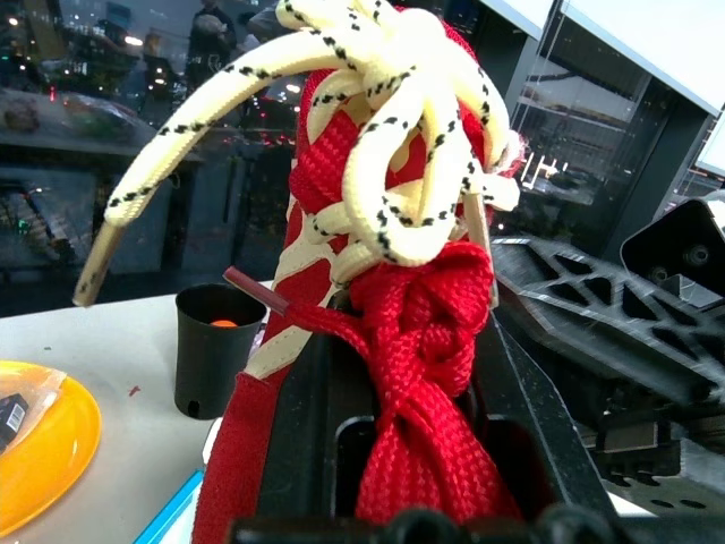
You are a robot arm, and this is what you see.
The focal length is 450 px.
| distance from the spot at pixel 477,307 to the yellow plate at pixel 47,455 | 15.1 in |
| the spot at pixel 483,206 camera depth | 2.7 in |
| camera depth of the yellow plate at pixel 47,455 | 12.8 in |
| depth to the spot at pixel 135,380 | 17.4 in |
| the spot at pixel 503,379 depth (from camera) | 2.6 in |
